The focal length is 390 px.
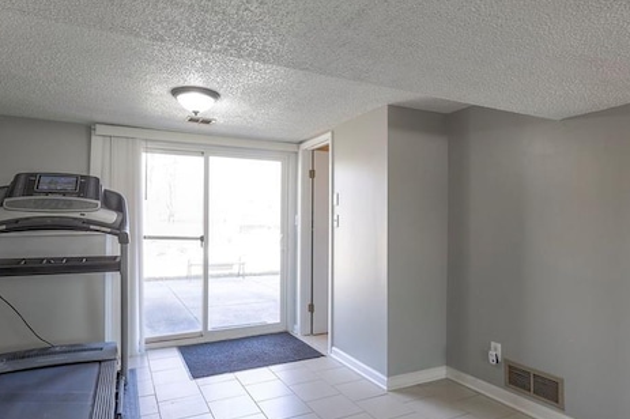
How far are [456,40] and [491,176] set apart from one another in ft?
5.77

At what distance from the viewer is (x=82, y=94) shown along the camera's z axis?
2.82m

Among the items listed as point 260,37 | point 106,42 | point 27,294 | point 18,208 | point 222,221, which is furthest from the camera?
point 222,221

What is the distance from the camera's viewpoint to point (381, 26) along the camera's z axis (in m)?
1.38

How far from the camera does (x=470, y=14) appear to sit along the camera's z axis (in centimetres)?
129

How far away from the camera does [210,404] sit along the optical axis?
2.76 meters

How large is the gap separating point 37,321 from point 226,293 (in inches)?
69.0

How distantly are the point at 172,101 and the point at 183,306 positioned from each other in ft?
7.42

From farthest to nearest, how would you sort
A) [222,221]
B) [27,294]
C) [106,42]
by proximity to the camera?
1. [222,221]
2. [27,294]
3. [106,42]

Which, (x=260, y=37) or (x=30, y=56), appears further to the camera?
(x=30, y=56)

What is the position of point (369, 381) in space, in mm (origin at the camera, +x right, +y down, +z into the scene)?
(447, 1417, 3148)

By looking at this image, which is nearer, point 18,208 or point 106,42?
point 106,42

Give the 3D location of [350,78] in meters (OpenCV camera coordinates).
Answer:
(0.17, -0.63, 1.89)

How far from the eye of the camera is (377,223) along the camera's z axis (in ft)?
10.3

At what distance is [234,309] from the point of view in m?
4.48

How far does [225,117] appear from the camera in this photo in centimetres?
347

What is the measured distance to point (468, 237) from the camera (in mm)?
3138

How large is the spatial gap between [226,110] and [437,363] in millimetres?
2777

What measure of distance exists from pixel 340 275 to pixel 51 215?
91.6 inches

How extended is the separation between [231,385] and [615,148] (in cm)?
310

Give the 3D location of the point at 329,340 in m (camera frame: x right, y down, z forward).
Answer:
(0.15, 1.29, 3.76)

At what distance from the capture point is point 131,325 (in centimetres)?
368

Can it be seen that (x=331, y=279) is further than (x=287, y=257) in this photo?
No
